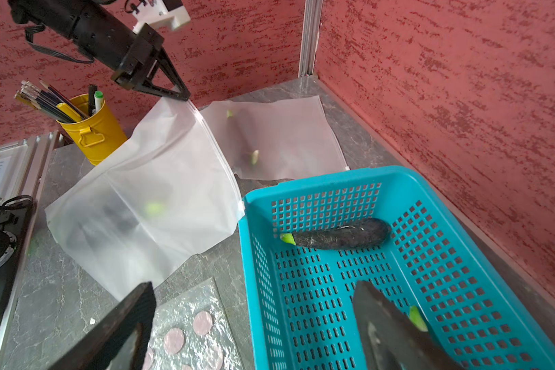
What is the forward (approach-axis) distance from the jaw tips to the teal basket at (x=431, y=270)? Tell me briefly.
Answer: 15.1 centimetres more.
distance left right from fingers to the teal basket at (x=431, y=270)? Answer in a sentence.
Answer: It comes to 23.2 centimetres to the right.
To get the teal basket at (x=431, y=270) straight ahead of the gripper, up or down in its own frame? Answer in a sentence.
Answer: You'd move down.
